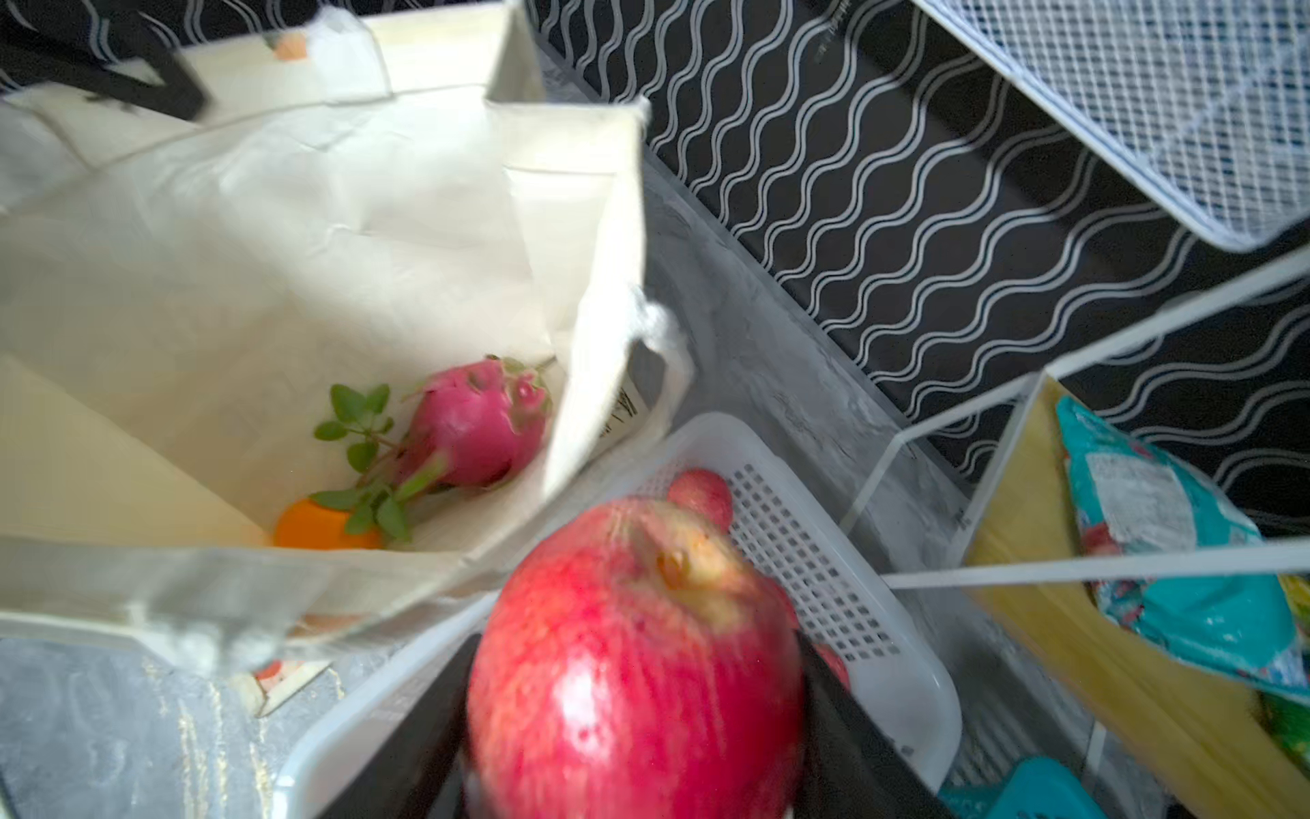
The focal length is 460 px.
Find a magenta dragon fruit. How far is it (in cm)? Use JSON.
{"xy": [484, 411], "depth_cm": 33.8}
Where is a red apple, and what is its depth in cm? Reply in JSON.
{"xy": [638, 689], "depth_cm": 6.5}
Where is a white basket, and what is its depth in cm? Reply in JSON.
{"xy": [1175, 83], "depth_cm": 21.0}
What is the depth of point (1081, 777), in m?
0.409
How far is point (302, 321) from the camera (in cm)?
31.1
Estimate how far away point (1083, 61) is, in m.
0.227
